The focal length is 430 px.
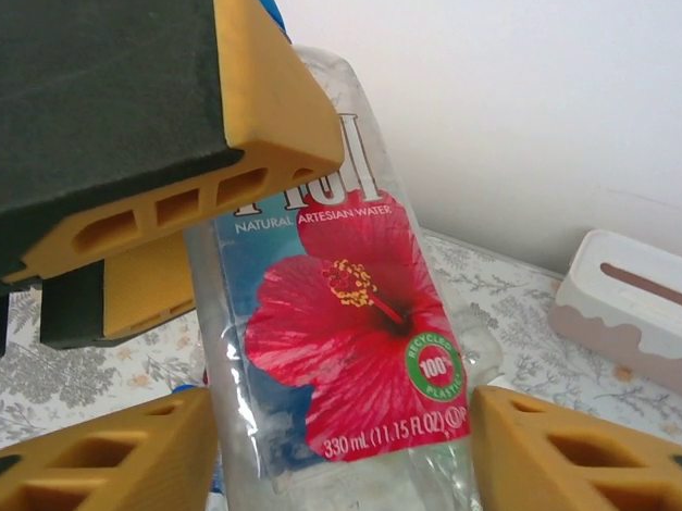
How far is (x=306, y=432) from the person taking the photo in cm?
7.6

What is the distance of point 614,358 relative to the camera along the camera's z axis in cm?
50.0

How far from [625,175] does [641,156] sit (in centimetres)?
2.9

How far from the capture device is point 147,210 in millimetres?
59

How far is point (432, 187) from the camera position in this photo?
2.177 ft

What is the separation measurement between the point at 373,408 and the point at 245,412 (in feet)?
0.077

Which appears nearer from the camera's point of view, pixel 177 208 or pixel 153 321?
pixel 177 208

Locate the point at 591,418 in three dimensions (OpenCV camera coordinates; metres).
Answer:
(0.044, 0.029, 0.076)

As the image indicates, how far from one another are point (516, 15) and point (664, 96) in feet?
0.581

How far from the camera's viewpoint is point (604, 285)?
1.569 feet

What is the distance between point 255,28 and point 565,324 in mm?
542

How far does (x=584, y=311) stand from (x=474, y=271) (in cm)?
15.7

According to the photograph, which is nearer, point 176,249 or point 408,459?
point 408,459

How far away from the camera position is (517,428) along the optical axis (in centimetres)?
7.2

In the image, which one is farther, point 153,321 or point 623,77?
point 623,77

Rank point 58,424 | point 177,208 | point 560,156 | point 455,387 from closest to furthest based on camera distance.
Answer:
point 177,208 < point 455,387 < point 58,424 < point 560,156

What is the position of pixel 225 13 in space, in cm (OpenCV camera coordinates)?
(-1.8, -3.7, 6.6)

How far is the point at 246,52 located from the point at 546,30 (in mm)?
508

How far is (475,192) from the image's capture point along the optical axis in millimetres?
632

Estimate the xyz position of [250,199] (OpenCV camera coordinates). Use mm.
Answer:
(-16, -10, 74)

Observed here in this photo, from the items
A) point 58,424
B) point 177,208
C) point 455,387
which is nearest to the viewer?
point 177,208

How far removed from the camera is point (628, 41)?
1.420 feet

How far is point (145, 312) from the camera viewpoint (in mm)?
126
